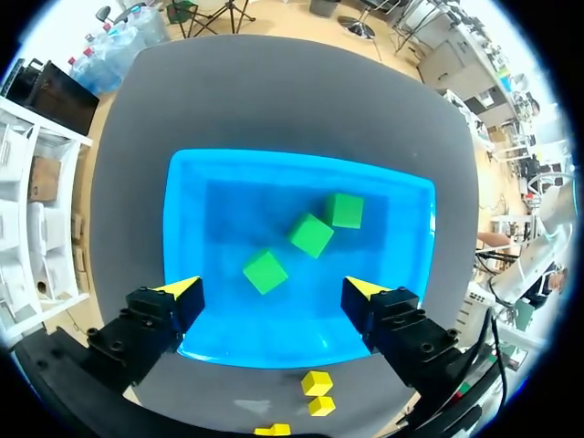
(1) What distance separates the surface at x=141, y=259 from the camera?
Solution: About 18.3 centimeters.
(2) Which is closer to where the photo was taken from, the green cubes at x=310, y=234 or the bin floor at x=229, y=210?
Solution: The green cubes.
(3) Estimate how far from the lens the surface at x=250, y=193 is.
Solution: About 19.2 centimeters.
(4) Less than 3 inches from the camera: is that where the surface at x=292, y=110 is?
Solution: No.
